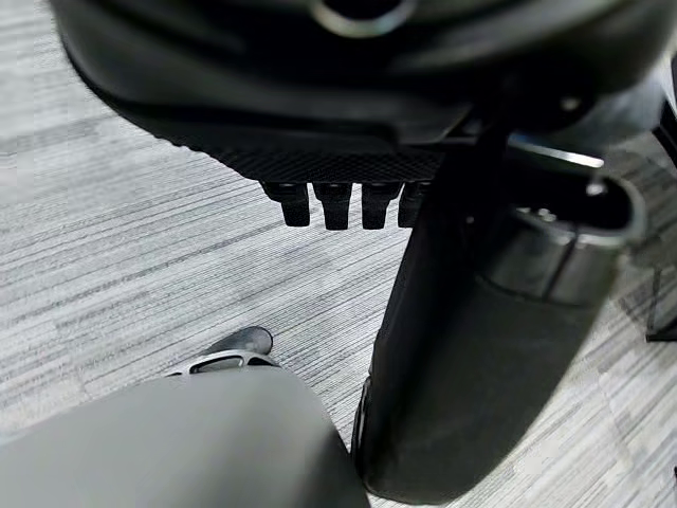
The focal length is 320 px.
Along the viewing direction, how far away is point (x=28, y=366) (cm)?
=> 47.1 cm.
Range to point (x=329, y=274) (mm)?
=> 624 mm.
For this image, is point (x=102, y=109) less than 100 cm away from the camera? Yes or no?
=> Yes.
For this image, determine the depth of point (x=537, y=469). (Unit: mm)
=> 703 mm.
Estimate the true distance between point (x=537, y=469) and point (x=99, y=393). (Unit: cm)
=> 85.1 cm.
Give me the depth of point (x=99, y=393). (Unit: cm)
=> 48.7 cm.
